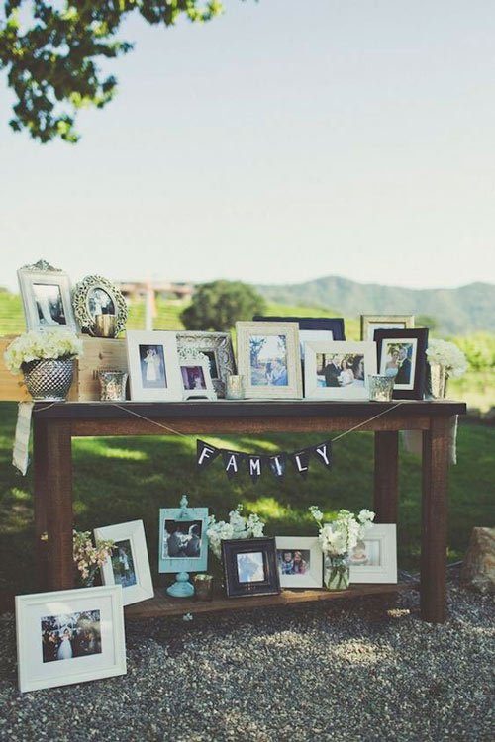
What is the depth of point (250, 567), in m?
3.760
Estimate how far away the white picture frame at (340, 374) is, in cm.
380.5
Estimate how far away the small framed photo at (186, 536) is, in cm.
394.7
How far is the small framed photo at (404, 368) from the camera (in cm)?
388.9
